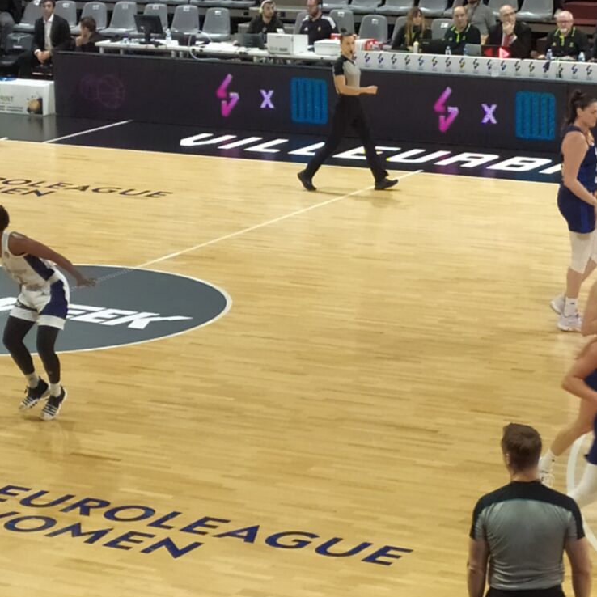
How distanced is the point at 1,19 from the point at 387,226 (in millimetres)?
12086

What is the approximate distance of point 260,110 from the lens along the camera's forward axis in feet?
71.3

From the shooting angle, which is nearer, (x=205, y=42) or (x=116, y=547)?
(x=116, y=547)

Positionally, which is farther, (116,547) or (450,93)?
(450,93)

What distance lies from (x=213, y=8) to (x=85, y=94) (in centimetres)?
315

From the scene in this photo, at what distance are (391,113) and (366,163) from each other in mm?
1527

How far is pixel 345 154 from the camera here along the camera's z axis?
803 inches

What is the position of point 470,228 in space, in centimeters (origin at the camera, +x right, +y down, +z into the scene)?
(172, -70, 1612)

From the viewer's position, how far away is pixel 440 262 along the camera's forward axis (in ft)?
48.1

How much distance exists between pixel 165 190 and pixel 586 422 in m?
10.7

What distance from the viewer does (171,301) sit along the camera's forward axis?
13.2 metres

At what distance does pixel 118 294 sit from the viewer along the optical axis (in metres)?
13.3

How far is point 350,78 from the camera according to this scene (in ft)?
56.3

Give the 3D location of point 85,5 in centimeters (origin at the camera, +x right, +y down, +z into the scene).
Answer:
(-346, -476, 2605)

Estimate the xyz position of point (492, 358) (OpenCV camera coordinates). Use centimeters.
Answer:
(140, 43, 1161)

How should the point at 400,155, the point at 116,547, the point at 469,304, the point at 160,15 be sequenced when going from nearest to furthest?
1. the point at 116,547
2. the point at 469,304
3. the point at 400,155
4. the point at 160,15

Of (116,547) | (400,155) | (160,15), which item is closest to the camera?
(116,547)

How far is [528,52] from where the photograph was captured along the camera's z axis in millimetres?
20902

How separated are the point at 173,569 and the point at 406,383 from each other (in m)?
3.53

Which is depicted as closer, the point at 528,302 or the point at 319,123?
the point at 528,302

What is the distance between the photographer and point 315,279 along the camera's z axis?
547 inches

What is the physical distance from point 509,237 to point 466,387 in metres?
5.01

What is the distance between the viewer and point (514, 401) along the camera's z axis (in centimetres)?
1062
